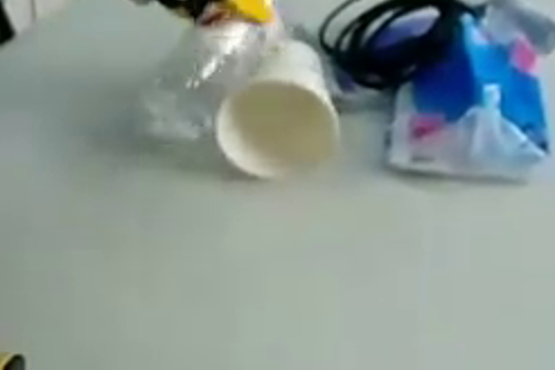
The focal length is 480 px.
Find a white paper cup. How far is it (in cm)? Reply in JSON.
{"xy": [276, 127], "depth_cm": 28.7}
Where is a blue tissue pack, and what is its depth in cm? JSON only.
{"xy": [472, 111], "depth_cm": 24.9}
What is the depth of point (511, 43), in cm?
33.4
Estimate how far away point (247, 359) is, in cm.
21.0
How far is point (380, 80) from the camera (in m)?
0.331
